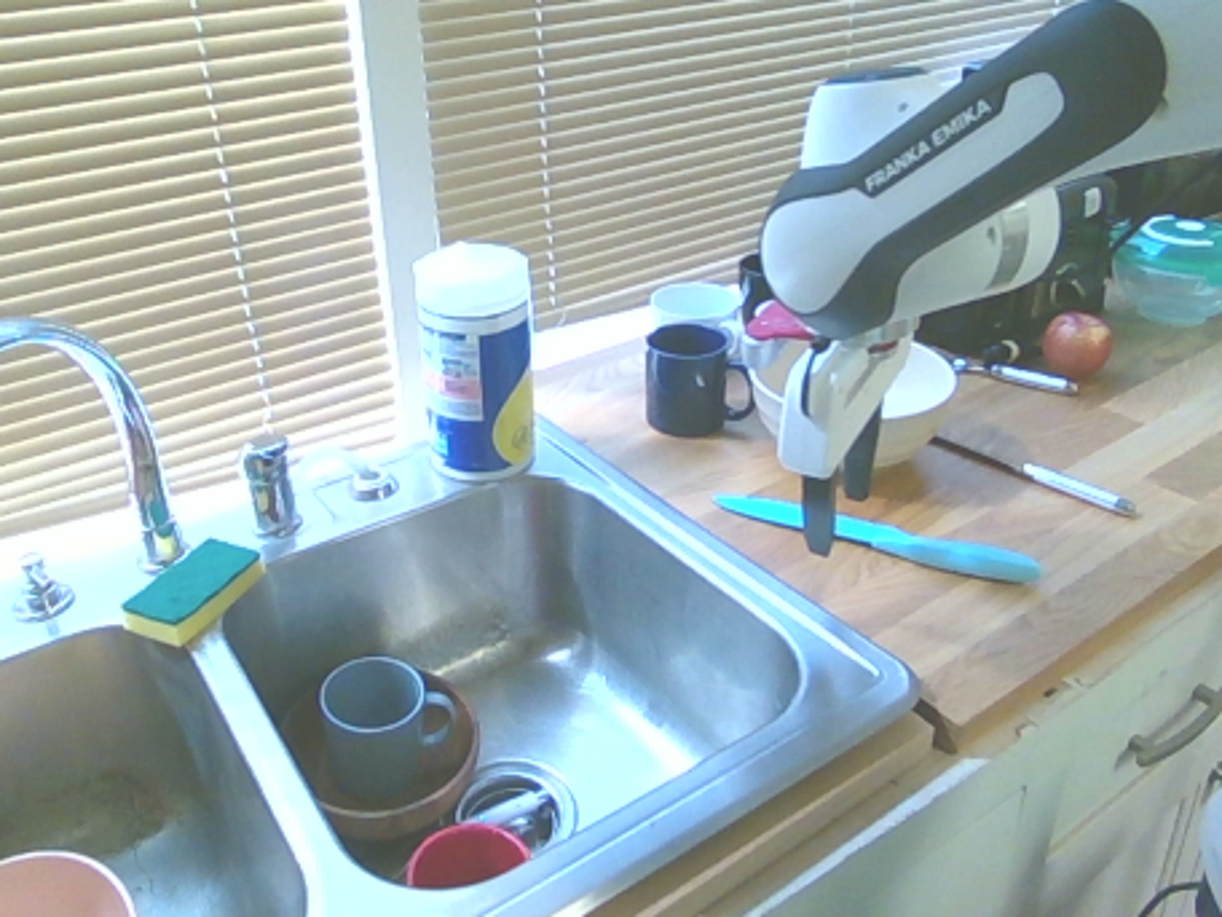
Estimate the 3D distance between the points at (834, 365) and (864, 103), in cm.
17.0
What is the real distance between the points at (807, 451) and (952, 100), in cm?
27.8
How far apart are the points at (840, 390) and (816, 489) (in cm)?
9.7
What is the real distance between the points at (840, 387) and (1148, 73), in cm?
30.5
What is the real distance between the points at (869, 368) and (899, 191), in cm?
26.0
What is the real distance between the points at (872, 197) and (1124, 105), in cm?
13.1
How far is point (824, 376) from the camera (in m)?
0.698
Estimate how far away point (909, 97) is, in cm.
65.7
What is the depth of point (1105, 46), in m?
0.442
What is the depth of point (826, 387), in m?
0.694
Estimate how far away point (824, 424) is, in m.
0.697
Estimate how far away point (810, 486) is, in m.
0.766
